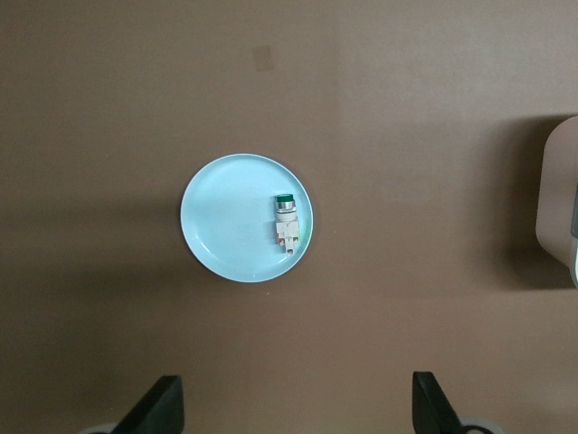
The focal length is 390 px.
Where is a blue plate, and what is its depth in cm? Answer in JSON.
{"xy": [228, 210], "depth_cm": 55.0}
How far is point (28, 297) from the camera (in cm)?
58.4
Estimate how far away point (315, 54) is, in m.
0.503
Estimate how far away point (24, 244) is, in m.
0.562
